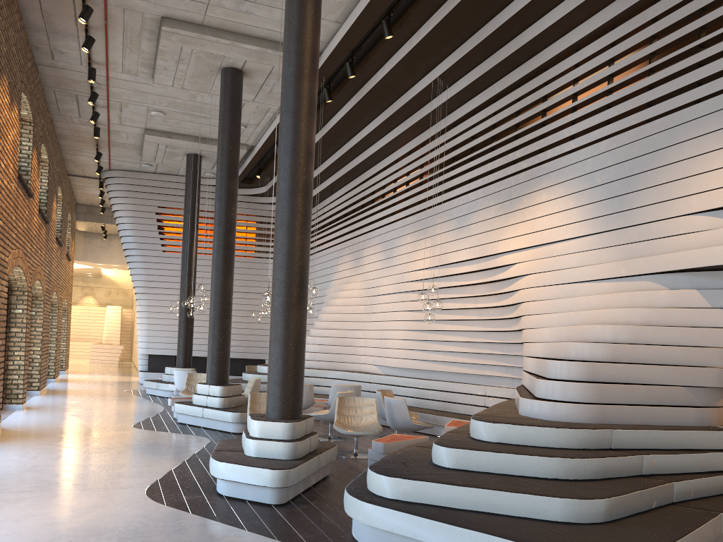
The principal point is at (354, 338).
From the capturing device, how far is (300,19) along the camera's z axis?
623cm

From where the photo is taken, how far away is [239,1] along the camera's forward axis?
8.57 metres

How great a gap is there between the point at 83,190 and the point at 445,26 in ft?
52.6

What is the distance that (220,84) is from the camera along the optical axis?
10.5 meters

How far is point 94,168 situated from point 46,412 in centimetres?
913

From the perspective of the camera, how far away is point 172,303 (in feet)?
60.4

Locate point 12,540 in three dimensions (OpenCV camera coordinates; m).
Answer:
(-2.42, 1.43, 4.40)

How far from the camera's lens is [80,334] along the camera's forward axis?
34.5m

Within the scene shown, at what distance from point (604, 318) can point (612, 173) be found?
5.60 feet

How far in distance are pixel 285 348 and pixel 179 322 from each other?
987 centimetres

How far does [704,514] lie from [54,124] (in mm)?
14696

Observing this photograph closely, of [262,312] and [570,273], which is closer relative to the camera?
[570,273]

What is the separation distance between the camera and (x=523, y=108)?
8620 mm

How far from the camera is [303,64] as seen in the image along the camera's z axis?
624 cm

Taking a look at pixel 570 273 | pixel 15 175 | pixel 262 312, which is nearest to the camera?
pixel 570 273

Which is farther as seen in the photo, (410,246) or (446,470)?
(410,246)

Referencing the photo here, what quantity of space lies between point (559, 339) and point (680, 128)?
239cm

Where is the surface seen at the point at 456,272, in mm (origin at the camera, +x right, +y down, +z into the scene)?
(1645, -1056, 10022)

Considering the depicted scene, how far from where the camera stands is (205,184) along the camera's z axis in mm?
18187

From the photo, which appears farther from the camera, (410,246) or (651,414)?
(410,246)

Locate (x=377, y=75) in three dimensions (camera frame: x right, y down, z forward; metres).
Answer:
(0.38, -4.27, 10.11)

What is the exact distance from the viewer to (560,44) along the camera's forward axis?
25.3ft

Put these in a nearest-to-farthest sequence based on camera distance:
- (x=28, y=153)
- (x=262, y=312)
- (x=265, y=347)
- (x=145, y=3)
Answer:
(x=145, y=3) < (x=28, y=153) < (x=262, y=312) < (x=265, y=347)
